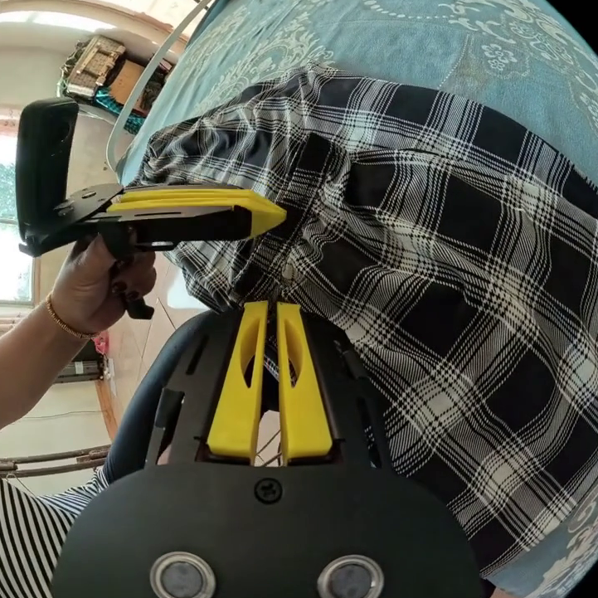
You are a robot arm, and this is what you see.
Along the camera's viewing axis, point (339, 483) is 4 centimeters out.
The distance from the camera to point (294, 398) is 7 centimeters.
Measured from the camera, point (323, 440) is 6 centimeters away.
